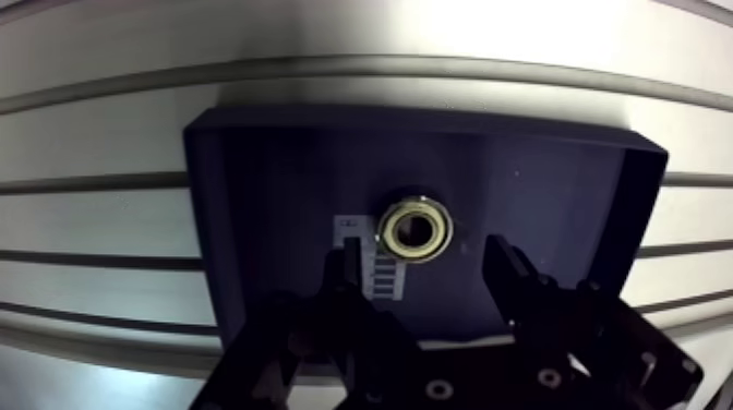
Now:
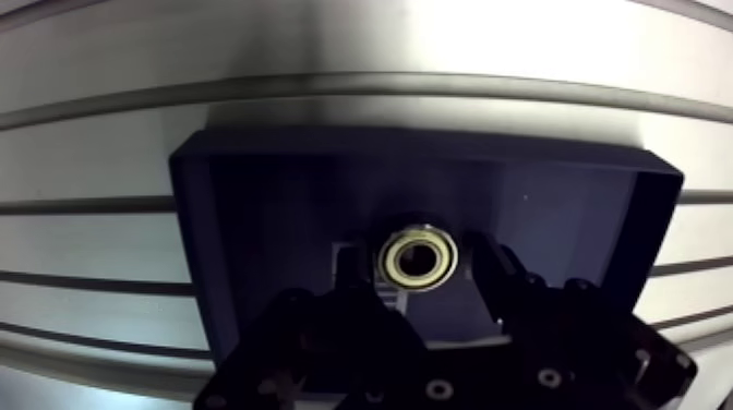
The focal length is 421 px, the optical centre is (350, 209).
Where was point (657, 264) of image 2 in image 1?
[643, 245]
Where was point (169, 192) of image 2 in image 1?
[183, 167]
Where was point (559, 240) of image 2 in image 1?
[549, 216]
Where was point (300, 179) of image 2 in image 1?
[304, 154]
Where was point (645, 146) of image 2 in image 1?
[631, 127]
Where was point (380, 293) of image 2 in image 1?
[378, 270]
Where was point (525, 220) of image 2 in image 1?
[516, 196]
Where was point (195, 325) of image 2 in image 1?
[204, 300]
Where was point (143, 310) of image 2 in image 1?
[150, 285]
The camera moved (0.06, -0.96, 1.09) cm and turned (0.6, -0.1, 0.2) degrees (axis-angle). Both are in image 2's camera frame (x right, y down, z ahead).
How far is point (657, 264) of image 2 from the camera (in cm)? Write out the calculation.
Same point in image 1: (643, 245)
Lens distortion: too large to triangulate
Depth by eye: about 19.8 cm
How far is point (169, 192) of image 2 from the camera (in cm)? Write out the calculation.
Same point in image 1: (183, 167)
Lens distortion: too large to triangulate
Depth by eye: about 17.7 cm
